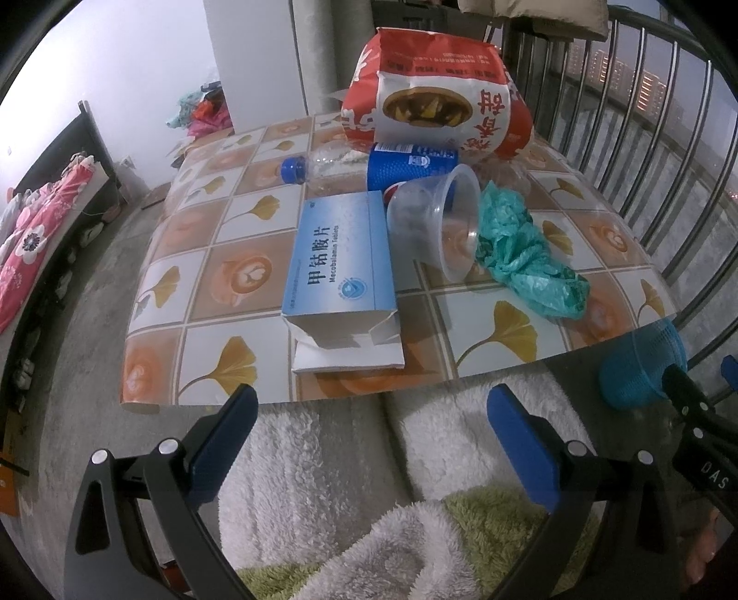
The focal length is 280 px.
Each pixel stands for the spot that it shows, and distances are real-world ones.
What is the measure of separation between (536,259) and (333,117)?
1.567ft

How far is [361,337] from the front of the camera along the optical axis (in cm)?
17.9

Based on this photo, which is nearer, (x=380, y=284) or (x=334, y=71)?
(x=380, y=284)

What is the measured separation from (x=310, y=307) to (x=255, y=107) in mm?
1065

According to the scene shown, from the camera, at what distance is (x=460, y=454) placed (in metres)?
0.174

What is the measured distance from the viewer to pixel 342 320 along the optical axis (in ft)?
0.557

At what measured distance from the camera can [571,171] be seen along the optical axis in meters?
0.325

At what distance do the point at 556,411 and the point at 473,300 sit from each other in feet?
0.352

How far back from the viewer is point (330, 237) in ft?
0.669

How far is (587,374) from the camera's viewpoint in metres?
0.610

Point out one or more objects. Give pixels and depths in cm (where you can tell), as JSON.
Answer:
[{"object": "crumpled green plastic bag", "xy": [526, 259], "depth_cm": 17.1}, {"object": "large red snack bag", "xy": [438, 97], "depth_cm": 16.5}, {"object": "blue-labelled bottle", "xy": [369, 166], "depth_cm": 22.7}, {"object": "clear plastic cup", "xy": [438, 226]}, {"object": "blue medicine box", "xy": [339, 273], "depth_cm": 18.3}, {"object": "tiled-pattern table", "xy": [199, 282], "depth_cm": 23.3}]

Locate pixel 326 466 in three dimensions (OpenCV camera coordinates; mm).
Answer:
(-30, 111, 177)

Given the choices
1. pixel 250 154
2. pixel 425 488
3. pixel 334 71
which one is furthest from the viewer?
pixel 334 71

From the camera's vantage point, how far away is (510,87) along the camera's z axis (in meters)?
0.159

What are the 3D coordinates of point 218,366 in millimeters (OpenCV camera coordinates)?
(-111, 42, 185)

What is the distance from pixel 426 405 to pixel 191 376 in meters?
0.182

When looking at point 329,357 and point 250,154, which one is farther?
point 250,154

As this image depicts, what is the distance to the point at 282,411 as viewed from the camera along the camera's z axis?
0.189 m
